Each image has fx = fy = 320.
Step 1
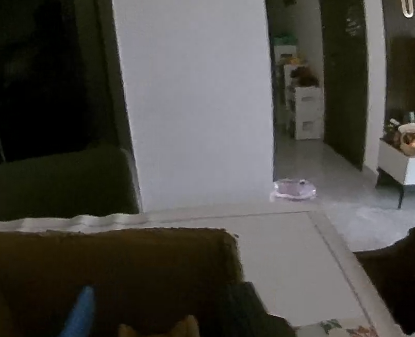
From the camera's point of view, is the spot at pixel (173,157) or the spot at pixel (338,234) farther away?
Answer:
the spot at pixel (173,157)
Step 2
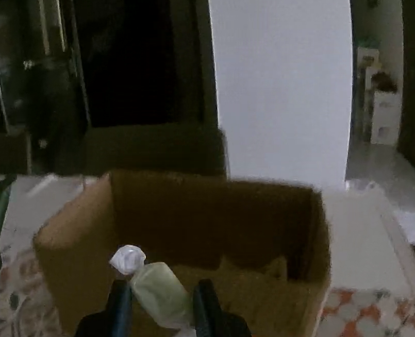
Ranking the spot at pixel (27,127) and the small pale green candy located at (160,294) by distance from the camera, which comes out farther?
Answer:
the spot at pixel (27,127)
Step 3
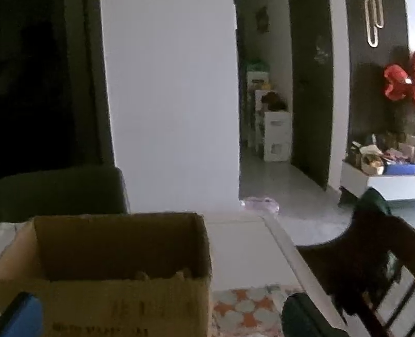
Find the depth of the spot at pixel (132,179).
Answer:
1.49 metres
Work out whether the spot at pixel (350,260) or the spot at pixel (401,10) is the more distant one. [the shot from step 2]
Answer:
the spot at pixel (401,10)
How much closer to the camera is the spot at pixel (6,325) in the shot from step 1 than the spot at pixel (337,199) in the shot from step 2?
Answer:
0.34 metres
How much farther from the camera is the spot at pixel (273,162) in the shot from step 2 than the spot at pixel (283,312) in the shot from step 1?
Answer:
1.11 metres
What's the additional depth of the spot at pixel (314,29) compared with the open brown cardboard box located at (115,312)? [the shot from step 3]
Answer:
2.51 metres
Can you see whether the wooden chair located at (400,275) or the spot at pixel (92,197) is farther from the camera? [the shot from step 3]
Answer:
the spot at pixel (92,197)
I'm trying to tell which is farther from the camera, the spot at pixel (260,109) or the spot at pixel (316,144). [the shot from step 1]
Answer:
the spot at pixel (316,144)
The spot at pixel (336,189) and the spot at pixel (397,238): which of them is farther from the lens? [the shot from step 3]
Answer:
the spot at pixel (336,189)
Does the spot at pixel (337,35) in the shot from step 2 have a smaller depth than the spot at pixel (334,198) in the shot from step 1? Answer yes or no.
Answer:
yes
